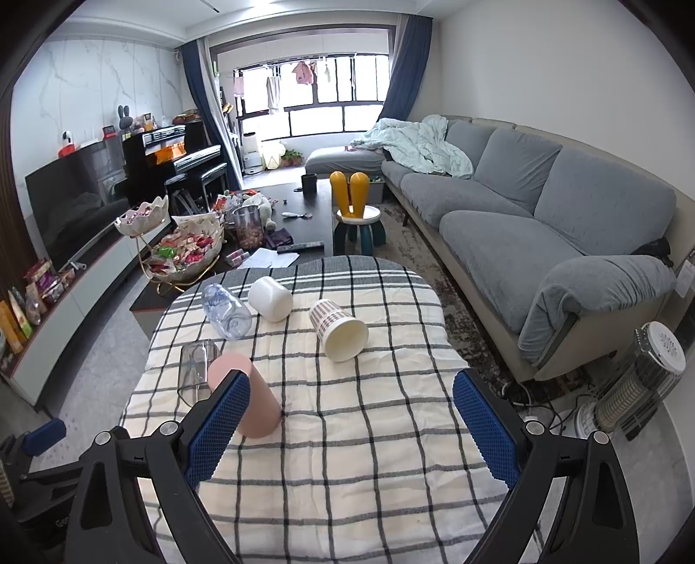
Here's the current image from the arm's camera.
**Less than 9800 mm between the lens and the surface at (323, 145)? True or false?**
True

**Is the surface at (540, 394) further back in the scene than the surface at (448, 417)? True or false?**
True

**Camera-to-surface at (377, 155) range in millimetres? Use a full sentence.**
In camera coordinates, the surface at (377, 155) has a depth of 2271 mm.

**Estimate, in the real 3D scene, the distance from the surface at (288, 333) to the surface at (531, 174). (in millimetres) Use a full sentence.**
Going straight from the surface at (288, 333) to the surface at (531, 174) covers 1574 mm.

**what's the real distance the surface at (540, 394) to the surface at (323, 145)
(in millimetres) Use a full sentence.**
The straight-line distance between the surface at (540, 394) and the surface at (323, 145) is 4781 mm.

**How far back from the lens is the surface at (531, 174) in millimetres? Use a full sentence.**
The range from the camera to the surface at (531, 174) is 1173 mm.

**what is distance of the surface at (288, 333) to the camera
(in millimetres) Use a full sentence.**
The z-distance from the camera to the surface at (288, 333) is 457 mm.

